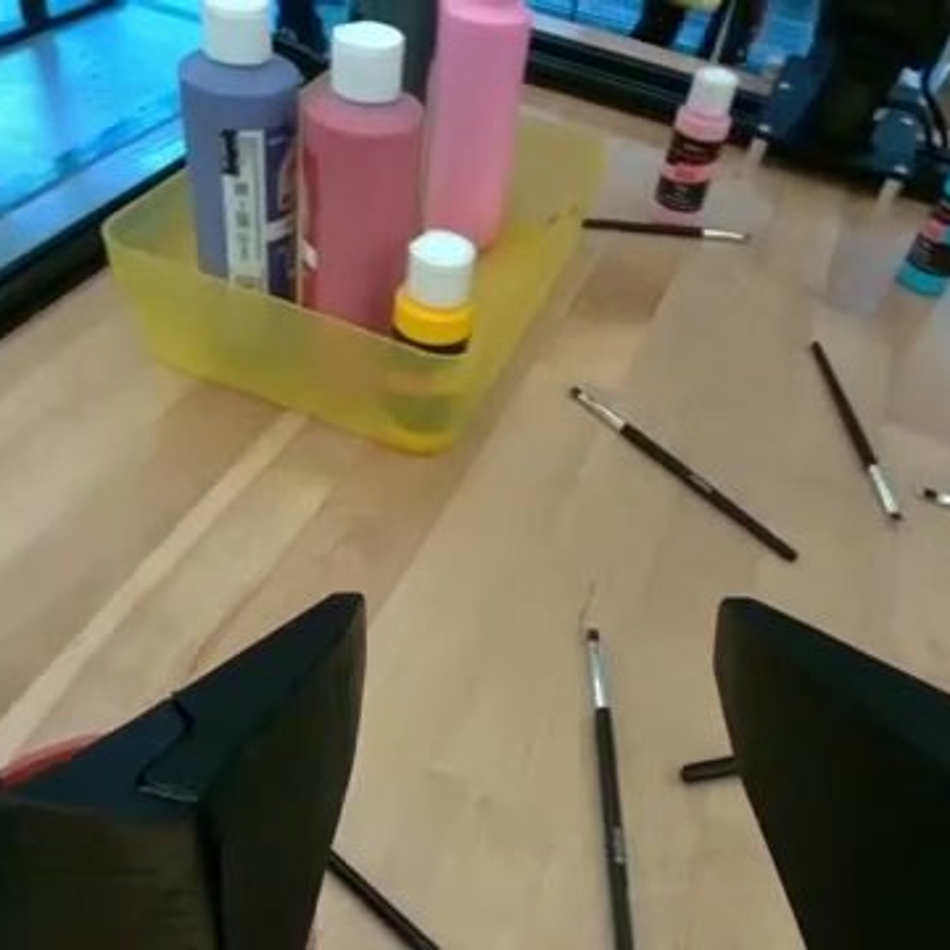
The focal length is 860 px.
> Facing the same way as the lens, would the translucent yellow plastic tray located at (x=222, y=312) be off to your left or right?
left
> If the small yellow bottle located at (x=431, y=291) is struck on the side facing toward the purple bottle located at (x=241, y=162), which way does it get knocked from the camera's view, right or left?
right
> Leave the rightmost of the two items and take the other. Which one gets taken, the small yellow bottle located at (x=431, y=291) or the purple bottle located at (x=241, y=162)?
the purple bottle
